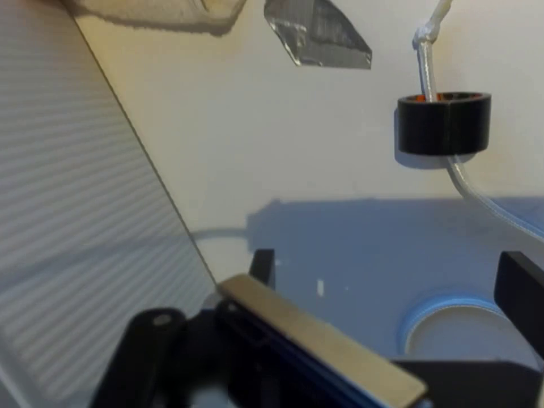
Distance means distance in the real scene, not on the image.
Operator: What distance is there between the spot at (442, 256) and the spot at (500, 106)?
Robot: About 98 mm
Operator: whats closer to the camera the spot at (479, 378) or the spot at (372, 32)
Robot: The spot at (479, 378)
Operator: Which is the more distant of the spot at (374, 375) and the spot at (442, 256)?
Robot: The spot at (442, 256)
Operator: Do you think the spot at (500, 106) or the spot at (197, 263) is closer to the camera?
Robot: The spot at (500, 106)
Operator: Could you estimate how far the spot at (347, 132) is from the camera?
Robot: About 254 mm
Operator: What's the spatial distance between the spot at (372, 32) and the spot at (374, 375)?
Robot: About 203 mm
